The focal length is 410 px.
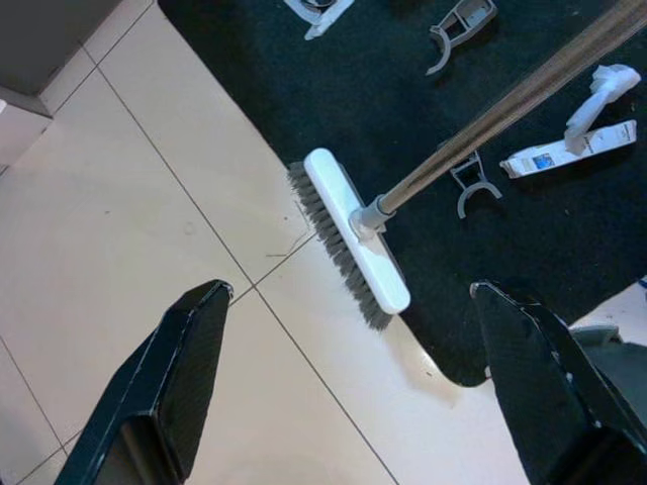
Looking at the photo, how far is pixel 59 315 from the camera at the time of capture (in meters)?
0.822

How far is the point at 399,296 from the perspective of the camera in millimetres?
579

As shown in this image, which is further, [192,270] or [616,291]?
[192,270]

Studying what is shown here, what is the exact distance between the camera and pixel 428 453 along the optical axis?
63.6 cm

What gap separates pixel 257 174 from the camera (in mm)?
724

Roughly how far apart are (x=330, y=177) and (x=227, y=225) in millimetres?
242

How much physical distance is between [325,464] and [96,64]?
883 mm

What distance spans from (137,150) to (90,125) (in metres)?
0.131

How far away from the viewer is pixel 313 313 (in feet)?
2.256

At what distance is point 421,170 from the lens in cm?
37.9

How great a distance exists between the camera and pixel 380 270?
0.581 meters

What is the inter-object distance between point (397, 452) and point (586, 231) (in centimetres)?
43.8

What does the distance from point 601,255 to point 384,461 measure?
0.450m

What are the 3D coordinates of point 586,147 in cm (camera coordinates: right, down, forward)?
(36.3, -13.1, 56.5)

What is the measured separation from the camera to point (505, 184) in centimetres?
60.6

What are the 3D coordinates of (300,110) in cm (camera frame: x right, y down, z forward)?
(-4.1, -22.2, 69.8)

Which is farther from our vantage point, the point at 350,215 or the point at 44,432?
the point at 44,432

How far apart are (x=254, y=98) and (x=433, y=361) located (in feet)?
1.752

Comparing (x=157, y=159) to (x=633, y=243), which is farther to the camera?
(x=157, y=159)

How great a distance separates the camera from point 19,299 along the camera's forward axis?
2.771 feet

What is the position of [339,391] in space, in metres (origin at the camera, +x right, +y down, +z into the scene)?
(0.023, 0.246, 0.671)
